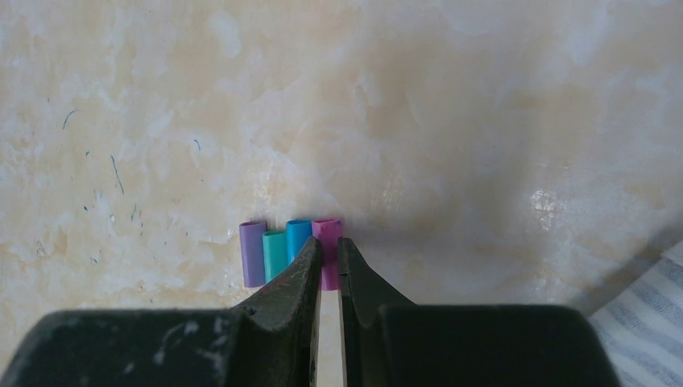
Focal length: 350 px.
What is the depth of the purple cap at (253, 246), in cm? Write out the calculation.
True span: about 3.1 cm
Edges: (253, 221), (253, 286)
Apparent span = 286 - 221 = 65 px
Distance = focal length * true span / apparent span = 350 * 3.1 / 65 = 16.7 cm
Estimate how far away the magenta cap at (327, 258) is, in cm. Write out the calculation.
True span: about 3.1 cm
Edges: (327, 219), (327, 290)
Apparent span = 290 - 219 = 71 px
Distance = focal length * true span / apparent span = 350 * 3.1 / 71 = 15.3 cm
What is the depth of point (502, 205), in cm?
13.1
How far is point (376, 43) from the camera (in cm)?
14.3
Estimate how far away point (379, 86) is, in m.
0.144
